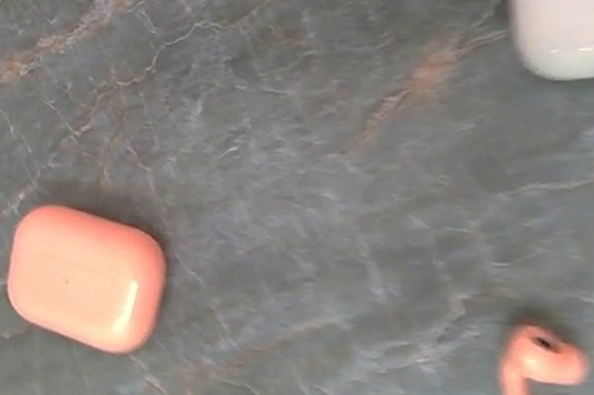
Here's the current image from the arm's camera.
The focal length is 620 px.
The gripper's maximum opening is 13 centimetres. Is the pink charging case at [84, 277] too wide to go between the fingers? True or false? false
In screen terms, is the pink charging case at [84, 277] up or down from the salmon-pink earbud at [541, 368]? up
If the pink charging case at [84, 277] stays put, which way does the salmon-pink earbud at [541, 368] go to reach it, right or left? left
